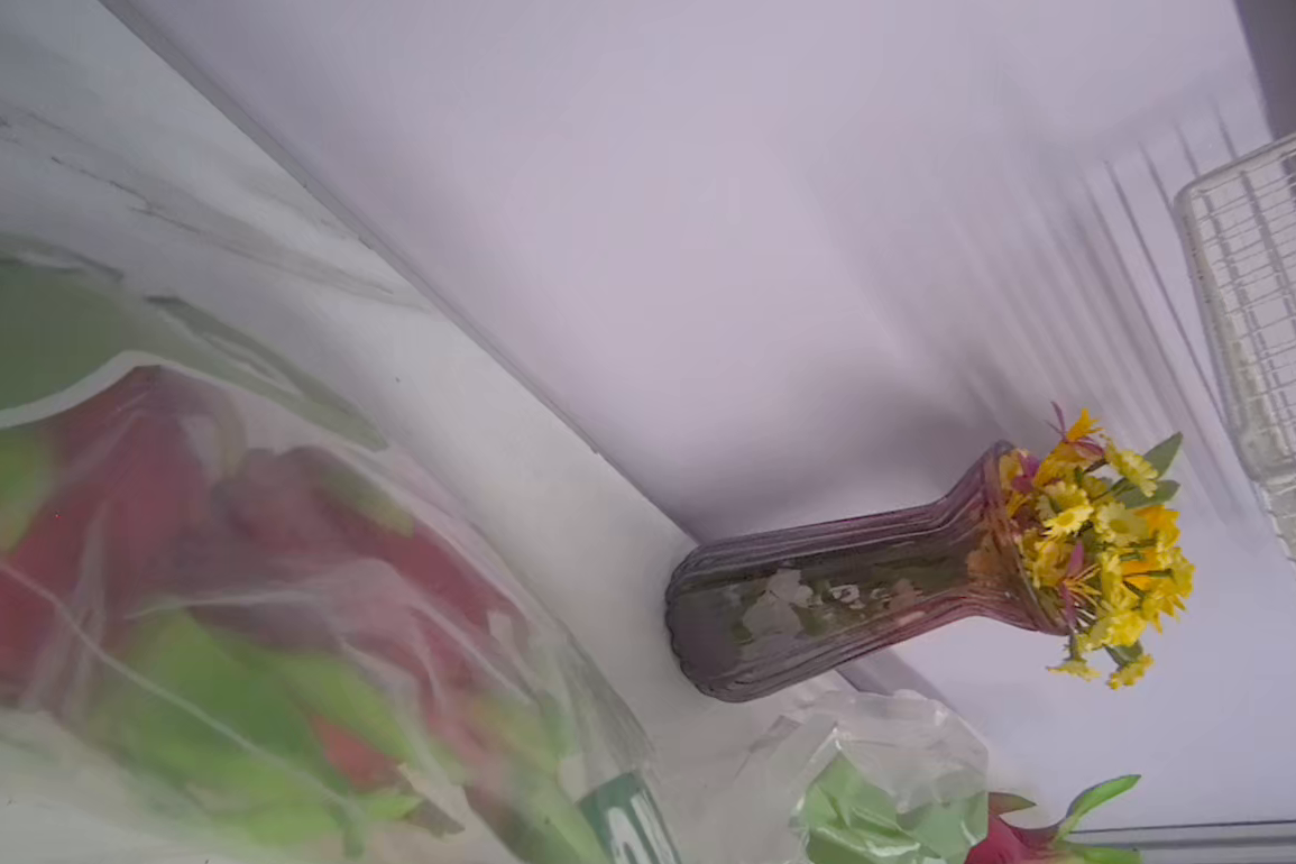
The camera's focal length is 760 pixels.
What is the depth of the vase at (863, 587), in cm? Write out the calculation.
True size ≈ 20.8 cm
Opposite edges: (671, 644), (1014, 543)
Size in the image = √((1014 − 671)² + (644 − 543)²) = 358 px
Distance = focal length × true size / size in the image = 760 × 20.8 / 358 = 44.2 cm
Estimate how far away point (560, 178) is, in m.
0.394
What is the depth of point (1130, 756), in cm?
69.3
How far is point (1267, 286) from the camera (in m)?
0.349
